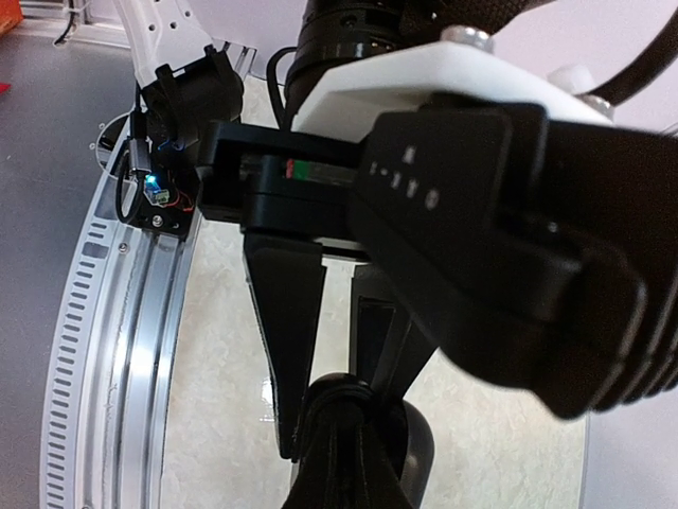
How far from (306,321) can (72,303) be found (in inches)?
12.81

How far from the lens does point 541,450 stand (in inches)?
18.46

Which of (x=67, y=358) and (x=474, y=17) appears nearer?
(x=474, y=17)

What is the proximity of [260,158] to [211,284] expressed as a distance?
0.969 ft

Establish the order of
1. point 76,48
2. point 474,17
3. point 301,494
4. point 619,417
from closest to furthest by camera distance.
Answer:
point 301,494 < point 474,17 < point 76,48 < point 619,417

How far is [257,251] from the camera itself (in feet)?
0.292

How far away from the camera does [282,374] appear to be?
10.0 cm

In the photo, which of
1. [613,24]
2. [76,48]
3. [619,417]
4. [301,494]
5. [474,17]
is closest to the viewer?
[301,494]

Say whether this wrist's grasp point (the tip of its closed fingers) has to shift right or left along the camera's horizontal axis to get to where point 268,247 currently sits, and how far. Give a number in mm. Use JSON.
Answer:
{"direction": "left", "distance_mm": 19}

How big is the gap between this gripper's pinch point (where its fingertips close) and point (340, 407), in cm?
1.0

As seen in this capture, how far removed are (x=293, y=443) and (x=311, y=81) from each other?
0.397ft

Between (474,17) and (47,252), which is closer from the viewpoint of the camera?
(474,17)

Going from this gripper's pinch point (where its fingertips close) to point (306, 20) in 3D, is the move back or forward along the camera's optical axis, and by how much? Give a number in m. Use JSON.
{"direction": "forward", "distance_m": 0.029}

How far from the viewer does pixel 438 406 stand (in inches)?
16.55

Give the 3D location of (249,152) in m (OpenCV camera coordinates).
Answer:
(-0.024, -0.027, 0.092)

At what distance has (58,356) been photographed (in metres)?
0.269

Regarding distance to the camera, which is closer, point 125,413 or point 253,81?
point 125,413

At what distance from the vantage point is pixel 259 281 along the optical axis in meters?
0.091

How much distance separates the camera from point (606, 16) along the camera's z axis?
1.066 feet

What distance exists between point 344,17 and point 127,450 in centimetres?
37.8

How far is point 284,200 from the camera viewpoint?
0.090 meters

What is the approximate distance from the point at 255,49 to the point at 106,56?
8.89 inches

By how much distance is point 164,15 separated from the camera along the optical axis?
0.740 ft

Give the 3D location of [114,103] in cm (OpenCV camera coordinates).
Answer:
(-28.5, -18.8, 36.8)

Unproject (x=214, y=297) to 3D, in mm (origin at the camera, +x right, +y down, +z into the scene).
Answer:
(-130, 46, 356)

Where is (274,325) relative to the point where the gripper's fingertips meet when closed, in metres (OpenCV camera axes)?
(-0.019, -0.033, 0.002)

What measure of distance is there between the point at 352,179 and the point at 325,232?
1.6 centimetres
